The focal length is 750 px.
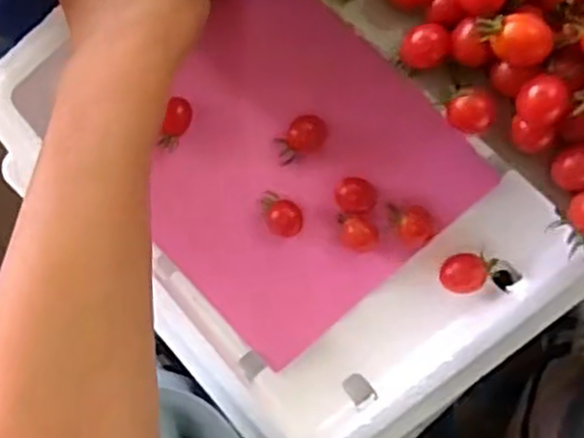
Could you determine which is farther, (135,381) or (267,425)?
(267,425)

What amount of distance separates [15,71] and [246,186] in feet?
0.567

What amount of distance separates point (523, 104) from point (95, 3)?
0.227 m

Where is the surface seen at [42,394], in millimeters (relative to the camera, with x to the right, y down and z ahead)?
(-97, 69, 282)

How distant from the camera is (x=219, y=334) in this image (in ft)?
1.696

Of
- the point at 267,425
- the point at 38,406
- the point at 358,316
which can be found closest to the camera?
the point at 38,406

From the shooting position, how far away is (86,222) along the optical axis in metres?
0.314

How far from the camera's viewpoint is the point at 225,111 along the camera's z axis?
0.512 metres

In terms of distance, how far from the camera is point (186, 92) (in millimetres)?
506

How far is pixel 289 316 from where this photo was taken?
0.522 metres

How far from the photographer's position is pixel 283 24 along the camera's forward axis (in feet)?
1.680

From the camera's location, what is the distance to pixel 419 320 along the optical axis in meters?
0.527

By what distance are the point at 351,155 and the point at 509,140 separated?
11.3 centimetres

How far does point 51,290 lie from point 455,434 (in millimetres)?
608

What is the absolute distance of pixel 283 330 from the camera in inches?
20.53

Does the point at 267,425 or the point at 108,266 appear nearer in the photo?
the point at 108,266

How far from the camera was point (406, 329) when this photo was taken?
526 mm

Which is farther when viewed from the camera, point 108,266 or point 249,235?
point 249,235

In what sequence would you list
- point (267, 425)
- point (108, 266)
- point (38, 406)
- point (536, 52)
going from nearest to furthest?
point (38, 406) → point (108, 266) → point (536, 52) → point (267, 425)

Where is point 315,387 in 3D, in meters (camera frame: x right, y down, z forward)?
(0.014, 0.114, 0.522)

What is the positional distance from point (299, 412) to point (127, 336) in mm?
228

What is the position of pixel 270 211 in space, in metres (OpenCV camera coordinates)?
(-0.015, -0.005, 0.503)

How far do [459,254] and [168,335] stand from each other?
0.629ft
